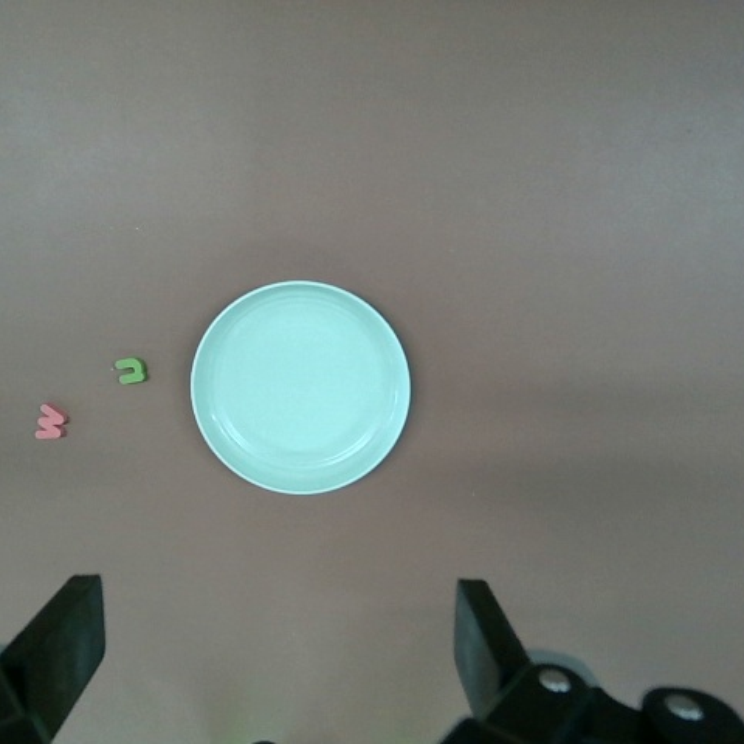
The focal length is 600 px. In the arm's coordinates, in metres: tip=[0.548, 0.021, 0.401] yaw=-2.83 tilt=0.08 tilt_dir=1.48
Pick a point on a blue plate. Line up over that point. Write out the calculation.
Blue plate: at (301, 378)
Spot straight below the gripper: (322, 358)
Offset right in the image ~ -0.019 m
Offset up in the image ~ -0.019 m
Image right, in the arm's axes = (cos(yaw), sin(yaw)) = (cos(-2.83), sin(-2.83)) = (-0.952, -0.307)
Image up, in the arm's axes = (-sin(yaw), cos(yaw)) = (0.307, -0.952)
Move = offset right * image right + offset up * image up = -0.019 * (-0.952, -0.307) + (-0.019) * (0.307, -0.952) = (0.012, 0.024) m
Goal = tip + move = (0.548, 0.021) + (0.012, 0.024) = (0.560, 0.045) m
Length of the move = sqrt(0.012**2 + 0.024**2) = 0.027 m
Lined up before the move (within 0.02 m)? 0.027 >= 0.02, so no
